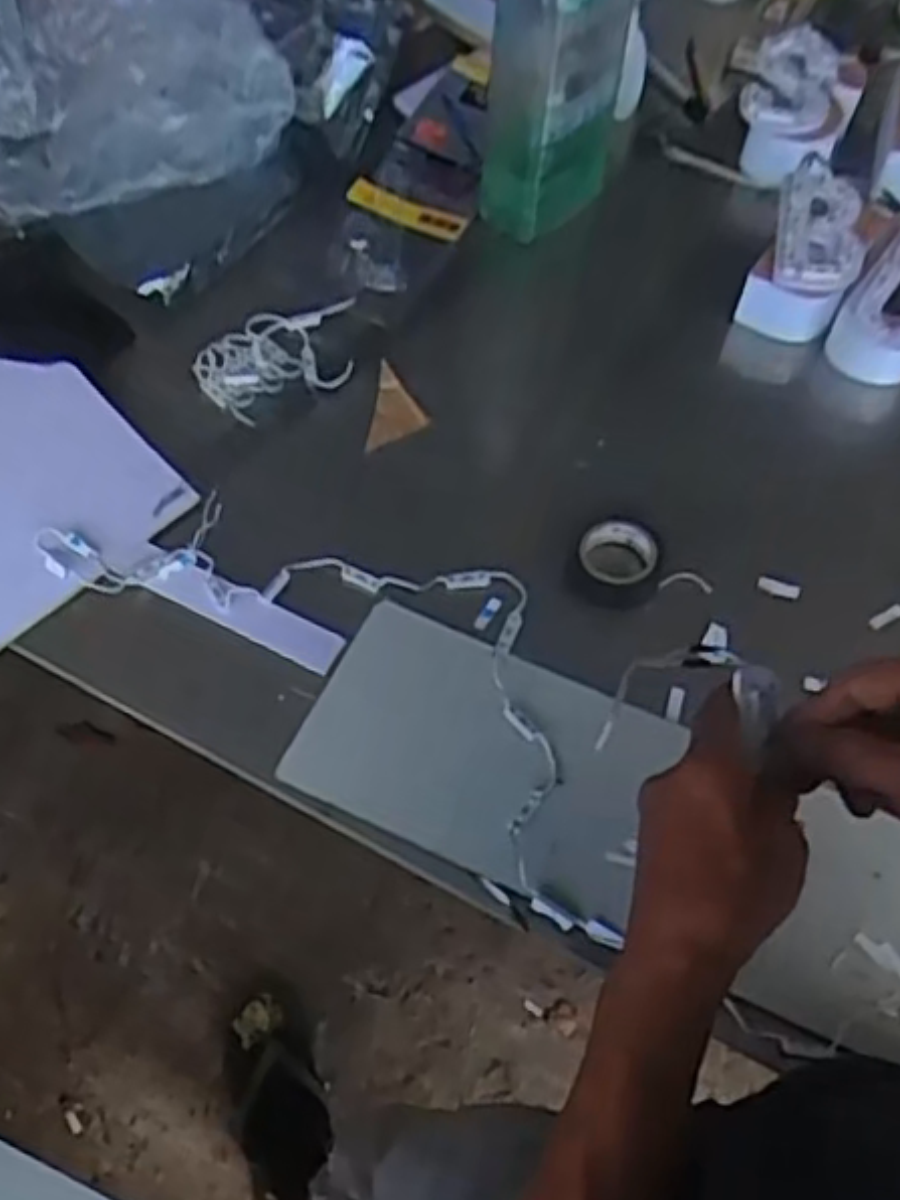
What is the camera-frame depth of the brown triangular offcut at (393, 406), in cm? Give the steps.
Edge pixels: (386, 361), (368, 453)
Physical span parallel to the image plane ≈ 6.6 cm
Span in the image = √((386 - 368)² + (453 - 361)²) = 94 px
Focal length ≈ 1140 px
Distance from the camera = focal length · physical span / span in the image = 1140 · 6.6 / 94 = 80.0 cm
